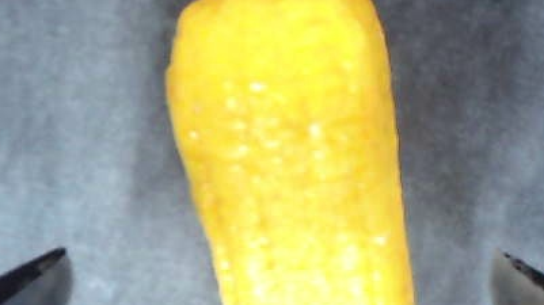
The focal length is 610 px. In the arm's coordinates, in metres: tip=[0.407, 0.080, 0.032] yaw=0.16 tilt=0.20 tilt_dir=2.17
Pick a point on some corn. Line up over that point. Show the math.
Corn: at (303, 232)
Spot straight below the gripper: (292, 266)
Gap right in the picture ≈ 0.004 m
Gap up in the picture ≈ 0.016 m
Picture right, in the arm's axes = (cos(yaw), sin(yaw)) = (cos(0.16), sin(0.16)) = (0.987, 0.159)
Picture up, in the arm's axes = (-sin(yaw), cos(yaw)) = (-0.159, 0.987)
Move = gap right · picture right + gap up · picture up = 0.004 · (0.987, 0.159) + 0.016 · (-0.159, 0.987) = (0.001, 0.016) m
Target = tip + move = (0.407, 0.080) + (0.001, 0.016) = (0.408, 0.096) m
Length of the move = √(0.001² + 0.016²) = 0.016 m
Lined up before the move (within 0.02 m)? 0.016 < 0.02, so yes
